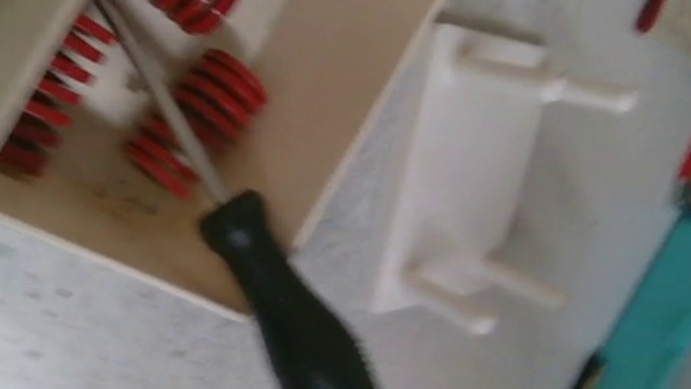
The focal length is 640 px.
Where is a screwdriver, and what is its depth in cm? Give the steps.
Pixel: (320, 368)
Opposite edges: (203, 239), (265, 206)
Apparent span = √((265 − 203)² + (239 − 206)²) = 70 px
Real span ≈ 2.2 cm
Distance = focal length × real span ÷ apparent span = 640 × 2.2 ÷ 70 = 20.1 cm
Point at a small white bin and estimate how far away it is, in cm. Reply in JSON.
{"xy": [332, 13], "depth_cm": 25.3}
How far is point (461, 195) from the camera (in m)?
0.375
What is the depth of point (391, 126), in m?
0.340
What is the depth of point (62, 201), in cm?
20.8
